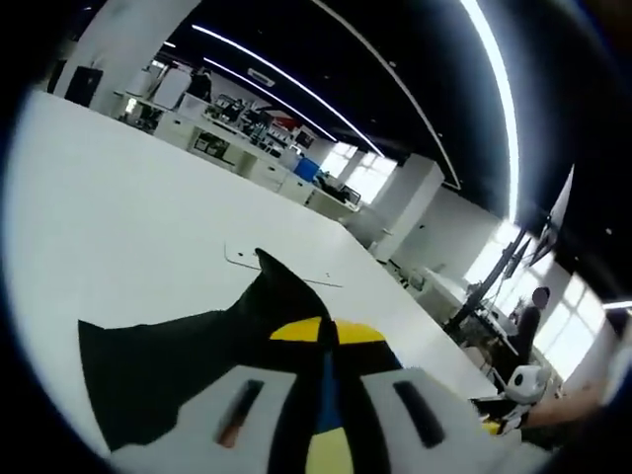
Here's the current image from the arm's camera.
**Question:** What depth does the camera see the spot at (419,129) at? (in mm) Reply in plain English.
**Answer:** The estimated depth of the spot at (419,129) from the camera is 3329 millimeters.

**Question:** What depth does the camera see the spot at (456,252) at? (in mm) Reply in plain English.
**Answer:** The estimated depth of the spot at (456,252) from the camera is 4024 millimeters.

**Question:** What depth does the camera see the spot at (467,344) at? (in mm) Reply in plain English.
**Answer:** The estimated depth of the spot at (467,344) from the camera is 1392 millimeters.

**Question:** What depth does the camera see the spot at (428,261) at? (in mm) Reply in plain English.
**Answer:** The estimated depth of the spot at (428,261) from the camera is 4429 millimeters.

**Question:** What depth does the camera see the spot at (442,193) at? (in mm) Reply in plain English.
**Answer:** The estimated depth of the spot at (442,193) from the camera is 4677 millimeters.

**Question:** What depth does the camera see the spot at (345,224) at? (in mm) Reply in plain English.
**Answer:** The estimated depth of the spot at (345,224) from the camera is 2895 millimeters.

